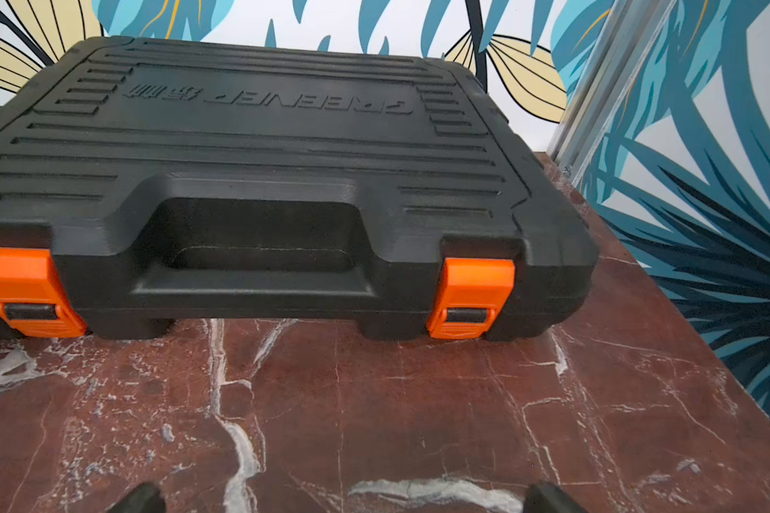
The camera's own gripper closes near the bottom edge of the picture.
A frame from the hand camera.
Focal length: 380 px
jaws-to-black plastic tool case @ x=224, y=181 translation (cm; use signs: + is right and up and forward) = (-6.6, 4.4, 14.3)
wrist-cam TCP alignment to the orange latch @ x=477, y=281 (cm; count right and up as positive) = (6.7, 0.4)
forward end effector travel left to the orange latch @ x=477, y=281 (cm) = 11.2
